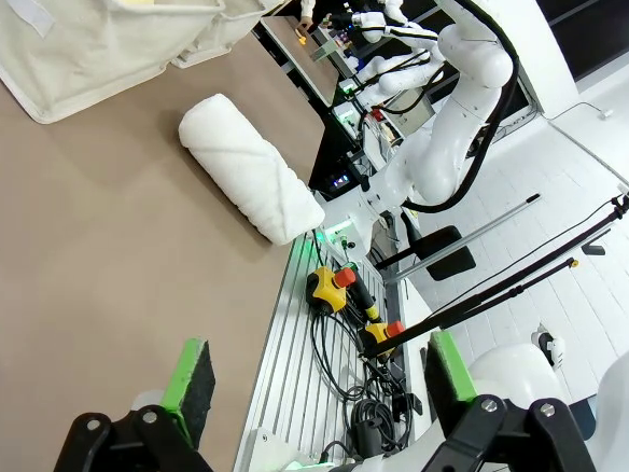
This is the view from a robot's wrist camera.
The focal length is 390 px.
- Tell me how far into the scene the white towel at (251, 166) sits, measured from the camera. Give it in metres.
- The distance between the lens and the white towel at (251, 166) is 0.461 metres.
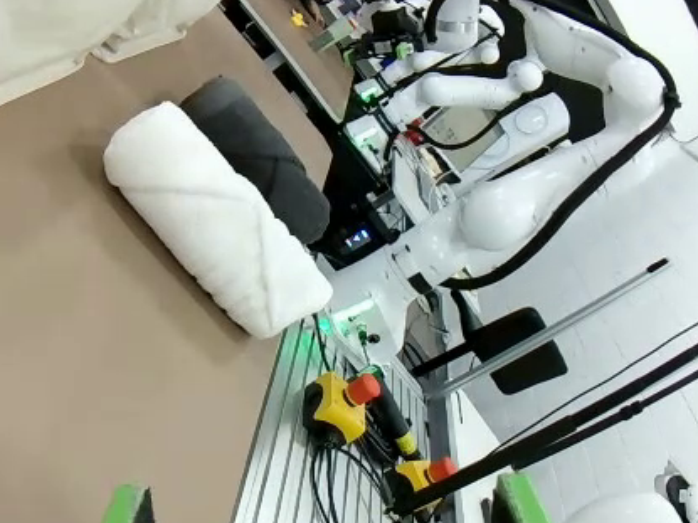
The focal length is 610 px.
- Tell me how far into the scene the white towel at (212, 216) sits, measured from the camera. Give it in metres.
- The distance between the lens and the white towel at (212, 216) is 0.460 metres.
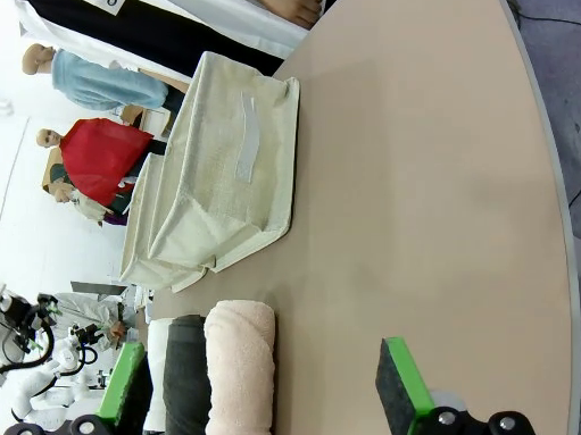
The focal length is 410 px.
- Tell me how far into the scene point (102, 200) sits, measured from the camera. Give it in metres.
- The distance between the lens and point (102, 200) is 3.064 metres.
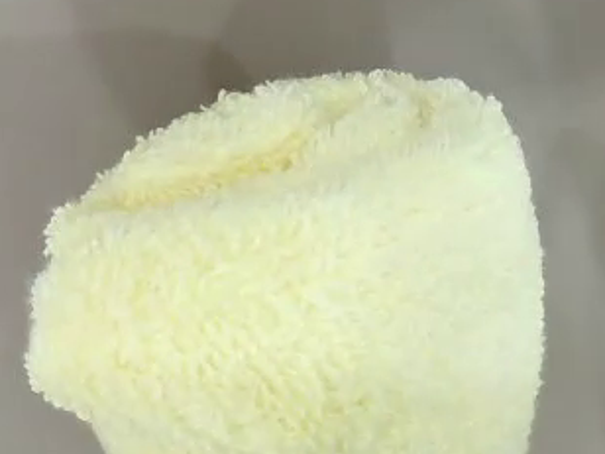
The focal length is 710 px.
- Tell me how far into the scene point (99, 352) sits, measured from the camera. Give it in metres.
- The distance between the lens and point (99, 352) is 0.078 metres.
